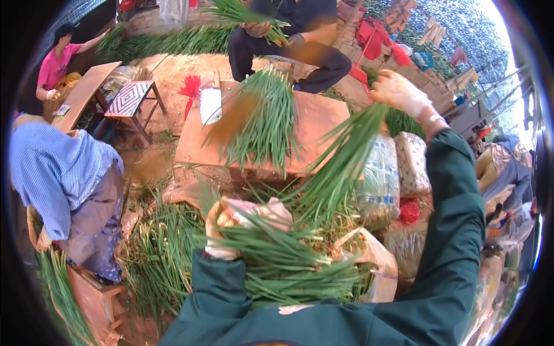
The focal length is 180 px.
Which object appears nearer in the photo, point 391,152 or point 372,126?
point 372,126

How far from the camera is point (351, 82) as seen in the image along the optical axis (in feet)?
4.854

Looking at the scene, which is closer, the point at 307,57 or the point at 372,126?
the point at 372,126

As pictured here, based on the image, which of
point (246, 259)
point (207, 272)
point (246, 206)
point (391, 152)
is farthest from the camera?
point (391, 152)

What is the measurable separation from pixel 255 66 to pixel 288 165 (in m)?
1.245

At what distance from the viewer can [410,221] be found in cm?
104.5

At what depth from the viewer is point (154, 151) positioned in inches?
34.12

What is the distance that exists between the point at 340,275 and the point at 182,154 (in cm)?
60.0

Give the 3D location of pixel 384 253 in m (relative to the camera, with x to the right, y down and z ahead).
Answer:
(0.419, 0.322, 0.560)

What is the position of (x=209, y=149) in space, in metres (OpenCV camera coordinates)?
(-0.223, -0.071, 0.536)

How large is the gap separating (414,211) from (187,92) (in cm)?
161.5

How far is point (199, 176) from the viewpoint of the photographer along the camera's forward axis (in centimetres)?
87.7

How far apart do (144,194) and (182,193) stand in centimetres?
29.5

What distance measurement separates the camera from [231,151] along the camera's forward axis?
54.3 centimetres

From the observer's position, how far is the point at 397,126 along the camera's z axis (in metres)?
1.321

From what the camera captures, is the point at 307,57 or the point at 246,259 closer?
the point at 246,259

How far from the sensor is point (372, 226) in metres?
0.844

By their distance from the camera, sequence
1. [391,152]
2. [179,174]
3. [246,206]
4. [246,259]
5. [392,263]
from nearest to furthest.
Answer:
[246,259], [246,206], [392,263], [179,174], [391,152]

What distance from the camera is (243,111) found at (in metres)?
0.583

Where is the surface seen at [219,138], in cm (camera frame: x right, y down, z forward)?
(-19.5, -11.0, 55.4)

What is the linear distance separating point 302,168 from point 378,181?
555mm

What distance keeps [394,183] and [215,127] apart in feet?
3.238

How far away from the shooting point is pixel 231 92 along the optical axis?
61.2 cm
